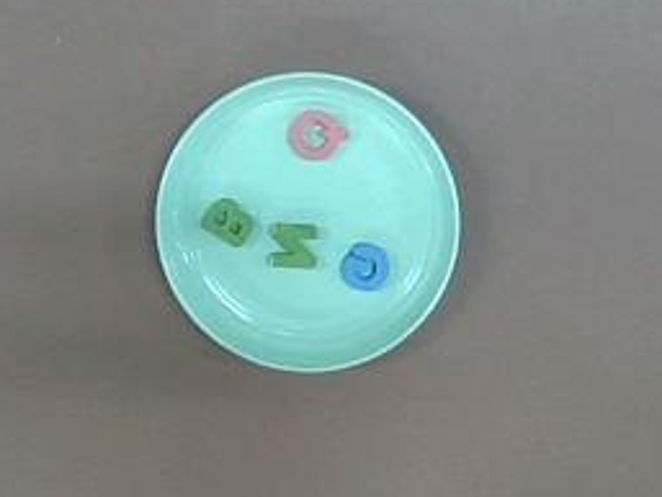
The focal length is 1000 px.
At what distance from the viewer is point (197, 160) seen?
65.5cm

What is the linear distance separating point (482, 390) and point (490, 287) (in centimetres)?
7.3

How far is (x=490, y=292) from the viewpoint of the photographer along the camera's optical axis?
26.70 inches

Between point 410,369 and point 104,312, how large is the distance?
0.215 meters

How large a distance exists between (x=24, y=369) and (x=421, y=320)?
10.99 inches

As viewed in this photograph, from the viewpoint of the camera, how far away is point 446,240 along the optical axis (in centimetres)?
65.2

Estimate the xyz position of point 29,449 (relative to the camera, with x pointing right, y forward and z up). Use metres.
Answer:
(-0.213, 0.714, -0.142)

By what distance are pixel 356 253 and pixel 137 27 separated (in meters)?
0.208

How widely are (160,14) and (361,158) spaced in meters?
0.162

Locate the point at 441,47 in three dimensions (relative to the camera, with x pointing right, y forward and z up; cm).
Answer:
(7.3, 64.8, 13.2)

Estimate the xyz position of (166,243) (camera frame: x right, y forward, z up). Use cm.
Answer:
(-10.7, 65.3, 0.4)

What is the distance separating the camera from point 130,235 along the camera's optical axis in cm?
68.0

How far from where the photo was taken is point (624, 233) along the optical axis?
0.666 meters

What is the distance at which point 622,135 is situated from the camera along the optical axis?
65.4 centimetres

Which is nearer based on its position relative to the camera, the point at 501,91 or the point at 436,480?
the point at 501,91

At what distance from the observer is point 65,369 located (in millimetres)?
701

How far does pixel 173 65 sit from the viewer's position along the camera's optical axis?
2.155 feet

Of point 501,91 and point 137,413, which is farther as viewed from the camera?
point 137,413

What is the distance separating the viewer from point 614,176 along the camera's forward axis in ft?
2.163

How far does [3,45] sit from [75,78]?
0.052 meters
